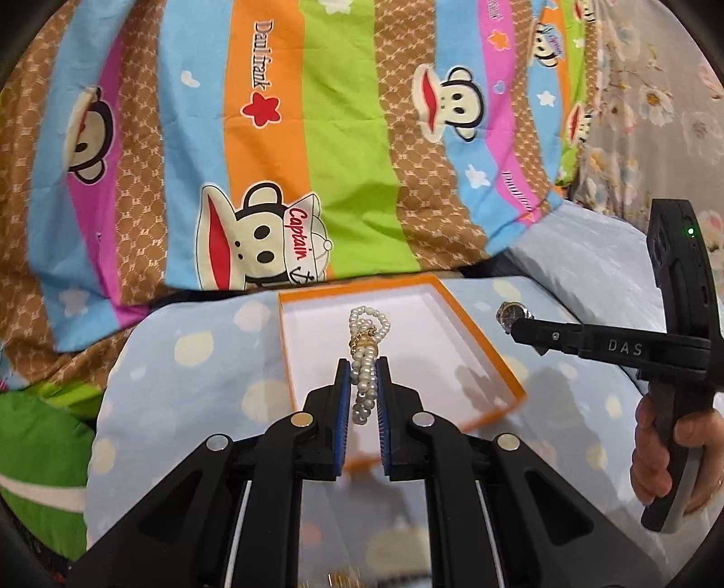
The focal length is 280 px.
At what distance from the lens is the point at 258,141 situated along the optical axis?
14.14 inches

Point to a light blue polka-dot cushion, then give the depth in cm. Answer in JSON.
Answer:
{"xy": [190, 362], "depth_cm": 25.5}

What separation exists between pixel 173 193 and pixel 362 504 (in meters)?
0.462

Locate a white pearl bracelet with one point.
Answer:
(366, 357)

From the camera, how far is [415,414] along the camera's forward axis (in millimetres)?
75

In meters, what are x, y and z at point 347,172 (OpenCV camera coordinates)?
(-0.024, -0.196, 0.421)

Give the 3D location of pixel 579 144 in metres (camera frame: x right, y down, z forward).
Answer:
(0.808, -0.551, 0.679)

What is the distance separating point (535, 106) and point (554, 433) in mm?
847

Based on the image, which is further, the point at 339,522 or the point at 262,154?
the point at 262,154

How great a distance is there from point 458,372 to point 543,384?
111 mm

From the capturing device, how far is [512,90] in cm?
51.5

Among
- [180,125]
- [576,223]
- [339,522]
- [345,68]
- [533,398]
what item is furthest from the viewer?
[576,223]

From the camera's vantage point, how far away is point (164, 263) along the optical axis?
1.140 feet

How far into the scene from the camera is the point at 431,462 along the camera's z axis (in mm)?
57

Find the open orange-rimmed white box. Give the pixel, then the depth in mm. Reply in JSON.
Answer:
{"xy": [475, 344], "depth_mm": 296}

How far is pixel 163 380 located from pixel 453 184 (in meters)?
0.562

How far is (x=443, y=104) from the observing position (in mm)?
475

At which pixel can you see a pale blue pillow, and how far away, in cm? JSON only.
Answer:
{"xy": [583, 271], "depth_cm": 41.0}

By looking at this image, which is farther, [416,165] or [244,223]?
[416,165]

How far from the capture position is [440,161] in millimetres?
487

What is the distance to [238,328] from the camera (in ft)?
0.992

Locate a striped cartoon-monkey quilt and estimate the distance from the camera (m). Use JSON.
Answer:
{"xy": [293, 136], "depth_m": 0.386}
